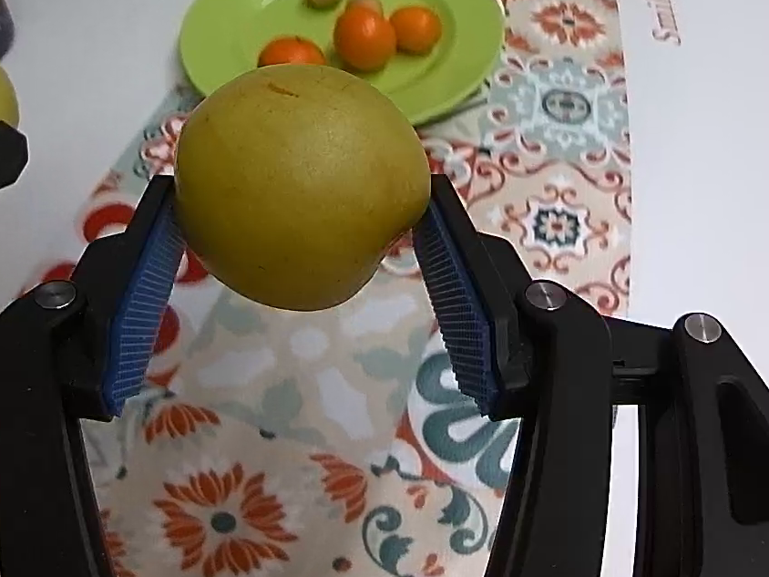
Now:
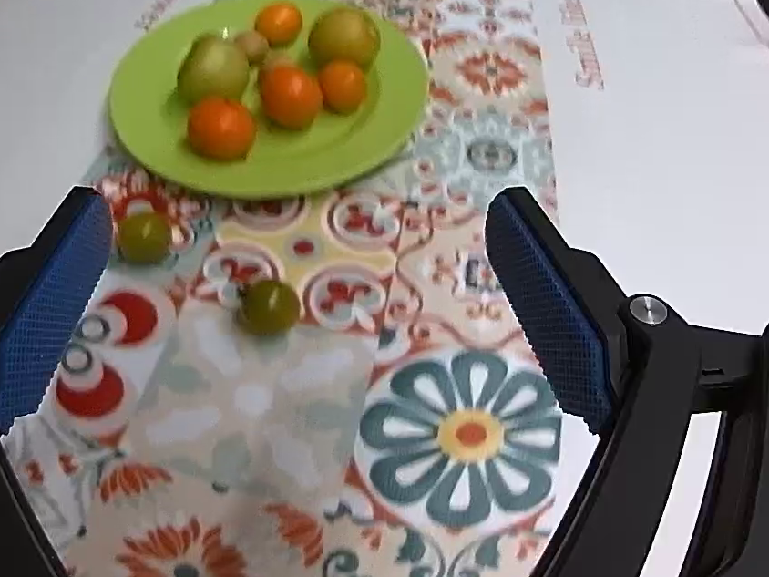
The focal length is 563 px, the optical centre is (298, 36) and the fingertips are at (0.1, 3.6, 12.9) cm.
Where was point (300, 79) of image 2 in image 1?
[374, 21]
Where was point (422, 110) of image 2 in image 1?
[497, 57]
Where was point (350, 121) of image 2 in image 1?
[424, 64]
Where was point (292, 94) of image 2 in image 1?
[366, 35]
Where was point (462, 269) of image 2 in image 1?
[531, 219]
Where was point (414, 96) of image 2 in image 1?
[489, 42]
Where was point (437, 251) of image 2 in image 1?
[508, 199]
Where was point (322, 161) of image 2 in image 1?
[395, 103]
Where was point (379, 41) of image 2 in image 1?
out of view
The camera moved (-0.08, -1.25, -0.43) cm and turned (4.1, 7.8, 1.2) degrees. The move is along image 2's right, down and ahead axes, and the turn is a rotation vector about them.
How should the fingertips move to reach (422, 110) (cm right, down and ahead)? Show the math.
Match in image 1: (497, 57)
Lens distortion: too large to triangulate
Depth ≈ 34.4 cm
Right of the camera ≈ 7.7 cm
Down from the camera ≈ 4.7 cm
Offset = (right, down, depth) − fingertips = (7.7, 4.7, 34.4) − (0.1, 3.6, 12.9) = (7.6, 1.1, 21.5) cm
Between the fingers? no
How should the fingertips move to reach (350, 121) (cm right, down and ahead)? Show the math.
Match in image 1: (424, 64)
Lens distortion: small
With the camera's turn undone = (424, 64) rotated by (-4.1, -7.8, -1.2) degrees = (347, 102)
Parallax in y = 102 − 121 = -19 px
Pixels from centre = 102 − 36 = 66 px
Depth = (focal length × move down − pixels from centre × move ahead) ÷ parallax = (563 × (-1.25) − 66 × (-0.43)) ÷ (-19) = (-703.75 − (-28.38)) ÷ (-19) = -675.37 ÷ (-19) = 35.5 cm
Right of the camera = (x − centre x) × depth ÷ focal length = (350 − 298) × 35.5 ÷ 563 = 3.3 cm
Down from the camera = (y − centre y) × depth ÷ focal length = (121 − 36) × 35.5 ÷ 563 = 5.4 cm
Offset = (right, down, depth) − fingertips = (3.3, 5.4, 35.5) − (0.1, 3.6, 12.9) = (3.2, 1.8, 22.6) cm
Between the fingers? no
